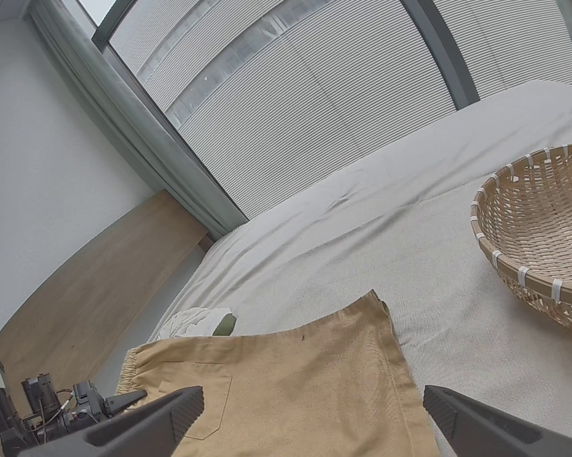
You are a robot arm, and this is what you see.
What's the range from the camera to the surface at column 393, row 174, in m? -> 0.65 m from the camera.
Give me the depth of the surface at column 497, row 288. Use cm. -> It's about 19 cm away.
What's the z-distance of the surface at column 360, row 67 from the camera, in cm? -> Maybe 102 cm.
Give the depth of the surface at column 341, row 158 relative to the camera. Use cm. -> It's about 122 cm away.
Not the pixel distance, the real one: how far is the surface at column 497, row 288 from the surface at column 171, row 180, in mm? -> Just about 1501 mm.
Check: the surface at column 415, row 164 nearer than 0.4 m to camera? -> Nope
